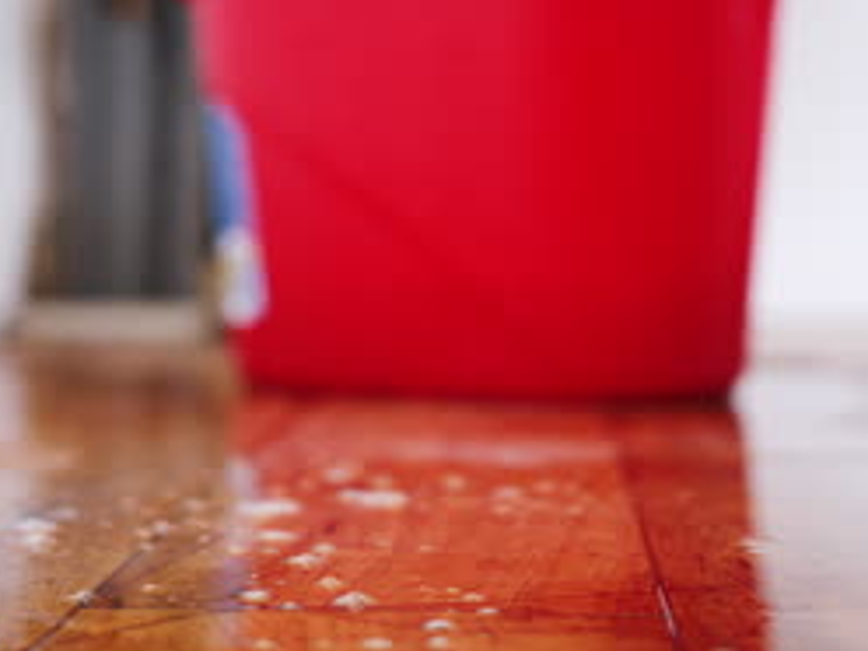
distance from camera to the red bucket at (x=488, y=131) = 31 inches
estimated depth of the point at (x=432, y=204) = 31 inches
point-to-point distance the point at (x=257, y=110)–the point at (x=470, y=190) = 5 inches
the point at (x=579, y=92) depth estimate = 30 inches
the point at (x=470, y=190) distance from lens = 31 inches
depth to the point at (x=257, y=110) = 33 inches
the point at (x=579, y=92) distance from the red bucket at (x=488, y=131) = 2 inches
